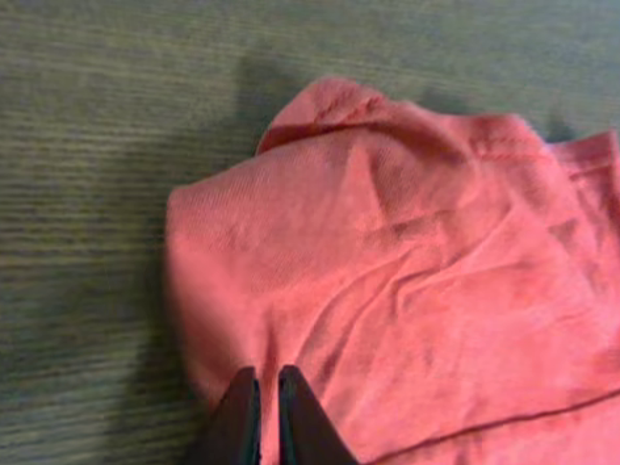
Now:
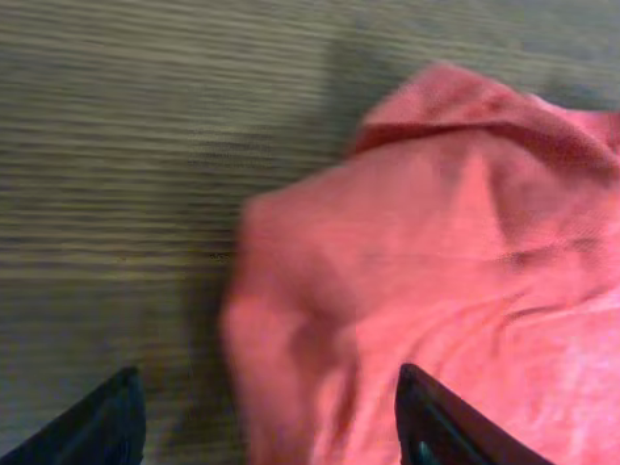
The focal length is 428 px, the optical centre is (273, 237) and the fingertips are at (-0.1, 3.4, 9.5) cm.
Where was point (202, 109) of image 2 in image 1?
[131, 115]
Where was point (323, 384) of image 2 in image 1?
[249, 350]
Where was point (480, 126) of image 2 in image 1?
[361, 125]
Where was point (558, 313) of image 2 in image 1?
[437, 276]
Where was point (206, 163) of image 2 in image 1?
[136, 161]
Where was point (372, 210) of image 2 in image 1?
[275, 194]
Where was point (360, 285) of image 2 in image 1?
[271, 257]
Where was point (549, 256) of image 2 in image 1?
[420, 226]
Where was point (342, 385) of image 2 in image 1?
[264, 351]
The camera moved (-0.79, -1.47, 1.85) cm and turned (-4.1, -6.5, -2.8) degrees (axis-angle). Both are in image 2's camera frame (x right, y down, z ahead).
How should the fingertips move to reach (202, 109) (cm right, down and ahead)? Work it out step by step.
Same point in image 1: (131, 115)
Lens distortion: small
Corrected for the turn = (131, 115) rotated by (4.1, 6.5, 2.8) degrees = (187, 80)
Shift in y = 80 - 109 = -29 px
Pixels from centre = 80 - 237 = -157 px
Depth = (focal length * move down - pixels from centre * move ahead) / shift = (428 * (-1.47) - (-157) * 1.85) / (-29) = (-629.16 - (-290.45)) / (-29) = -338.71 / (-29) = 11.7 cm
Right of the camera = (x - centre x) * depth / focal length = (202 - 273) * 11.7 / 428 = -1.9 cm
Down from the camera = (y - centre y) * depth / focal length = (109 - 237) * 11.7 / 428 = -3.5 cm
From the fingertips = (right, down, depth) - fingertips = (-1.9, -3.5, 11.7) - (-0.1, 3.4, 9.5) = (-1.8, -6.9, 2.2) cm
Is that point where the fingertips would close? no
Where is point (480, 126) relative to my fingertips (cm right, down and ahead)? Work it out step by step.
Same point in image 1: (361, 125)
Lens distortion: small
Corrected for the turn = (361, 125) rotated by (4.1, 6.5, 2.8) degrees = (422, 93)
Shift in x = 422 - 480 = -58 px
Pixels from centre = 422 - 273 = 149 px
Depth = (focal length * move right - pixels from centre * move ahead) / shift = (428 * (-0.79) - 149 * 1.85) / (-58) = (-338.12 - 275.65) / (-58) = -613.77 / (-58) = 10.6 cm
Right of the camera = (x - centre x) * depth / focal length = (480 - 273) * 10.6 / 428 = 5.1 cm
Down from the camera = (y - centre y) * depth / focal length = (126 - 237) * 10.6 / 428 = -2.7 cm
From the fingertips = (right, down, depth) - fingertips = (5.1, -2.7, 10.6) - (-0.1, 3.4, 9.5) = (5.2, -6.1, 1.1) cm
Is that point where the fingertips would close? no
